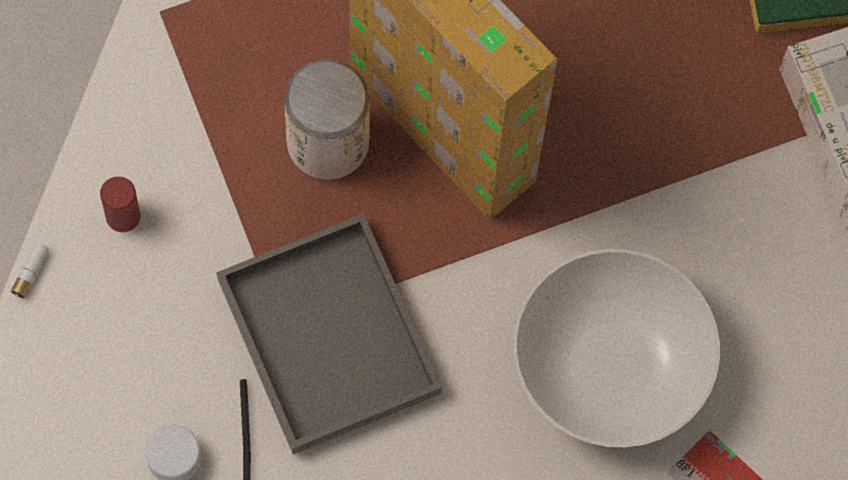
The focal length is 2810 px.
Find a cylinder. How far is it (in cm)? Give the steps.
Location: (120, 204)
Edge pixels: (103, 208), (137, 200)
Size in the image = √((137 - 103)² + (208 - 200)²) = 35 px
Real size ≈ 3.0 cm
Depth = focal length × real size / size in the image = 2810 × 3.0 / 35 = 240.9 cm
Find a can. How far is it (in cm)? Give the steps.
Location: (327, 119)
Edge pixels: (285, 120), (369, 120)
Size in the image = 369 - 285 = 84 px
Real size ≈ 7.3 cm
Depth = focal length × real size / size in the image = 2810 × 7.3 / 84 = 244.2 cm
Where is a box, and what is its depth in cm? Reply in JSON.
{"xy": [459, 87], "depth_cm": 231.9}
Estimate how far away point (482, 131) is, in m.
2.350
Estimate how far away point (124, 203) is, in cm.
244.8
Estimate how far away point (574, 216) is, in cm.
251.8
